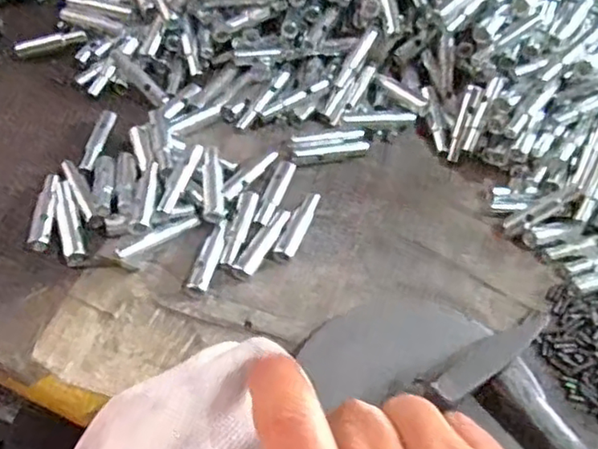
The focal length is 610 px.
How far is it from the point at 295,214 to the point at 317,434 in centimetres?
19.2

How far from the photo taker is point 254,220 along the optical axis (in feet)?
1.178

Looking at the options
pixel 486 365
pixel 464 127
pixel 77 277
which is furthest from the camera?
pixel 464 127

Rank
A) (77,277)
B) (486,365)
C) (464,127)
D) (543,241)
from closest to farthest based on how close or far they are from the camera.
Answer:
1. (486,365)
2. (77,277)
3. (543,241)
4. (464,127)

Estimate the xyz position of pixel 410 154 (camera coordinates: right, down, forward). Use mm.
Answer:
(75, -48, 414)

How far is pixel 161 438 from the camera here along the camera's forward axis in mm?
219

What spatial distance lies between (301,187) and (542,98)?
0.160 m

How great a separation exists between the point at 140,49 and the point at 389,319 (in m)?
0.260

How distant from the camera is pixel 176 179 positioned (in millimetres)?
358

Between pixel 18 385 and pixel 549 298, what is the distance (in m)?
0.287

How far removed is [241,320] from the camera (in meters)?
0.324

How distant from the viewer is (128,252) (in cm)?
33.7

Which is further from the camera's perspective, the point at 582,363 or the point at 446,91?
the point at 446,91

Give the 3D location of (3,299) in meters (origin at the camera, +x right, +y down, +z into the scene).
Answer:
(-0.157, 0.040, 0.326)

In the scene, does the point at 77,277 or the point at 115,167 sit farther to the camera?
the point at 115,167

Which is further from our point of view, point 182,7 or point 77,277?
point 182,7

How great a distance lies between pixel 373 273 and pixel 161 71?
0.213m

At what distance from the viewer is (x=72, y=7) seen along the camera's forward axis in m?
0.441

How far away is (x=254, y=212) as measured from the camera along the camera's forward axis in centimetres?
36.3

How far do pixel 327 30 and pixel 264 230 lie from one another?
0.527ft

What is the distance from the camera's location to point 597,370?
1.035 ft

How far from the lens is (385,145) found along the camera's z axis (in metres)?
0.415

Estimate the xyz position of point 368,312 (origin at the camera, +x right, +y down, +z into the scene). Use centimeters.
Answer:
(3.8, 4.8, 33.5)
